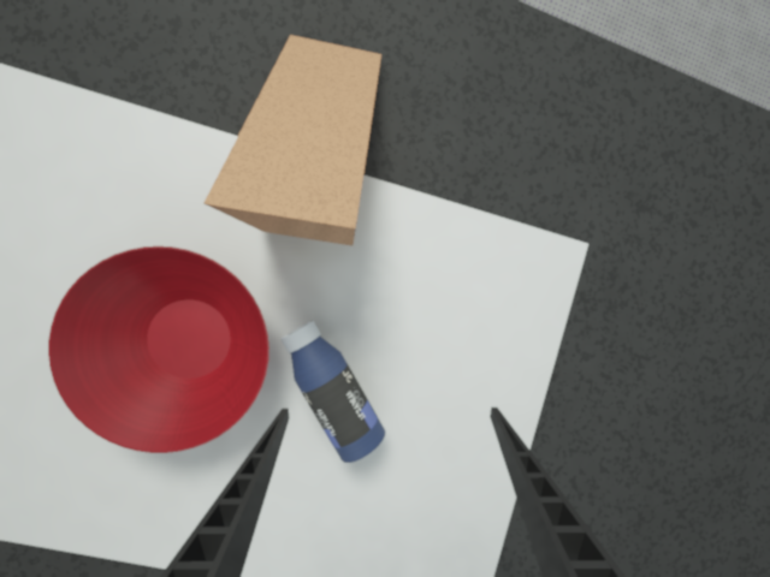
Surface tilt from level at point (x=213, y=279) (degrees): 48 degrees
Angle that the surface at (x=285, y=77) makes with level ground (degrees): 37 degrees
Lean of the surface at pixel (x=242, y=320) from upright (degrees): 43 degrees
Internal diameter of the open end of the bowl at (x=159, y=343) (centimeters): 15 centimetres
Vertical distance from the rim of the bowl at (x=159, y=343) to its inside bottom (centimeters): 5 centimetres
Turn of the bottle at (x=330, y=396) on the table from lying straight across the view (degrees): 61 degrees
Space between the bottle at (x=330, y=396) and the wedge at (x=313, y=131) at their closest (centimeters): 7 centimetres
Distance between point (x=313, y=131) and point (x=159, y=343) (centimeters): 22 centimetres
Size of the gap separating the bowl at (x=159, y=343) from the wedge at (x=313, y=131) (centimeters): 4 centimetres
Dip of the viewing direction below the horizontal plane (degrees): 84 degrees
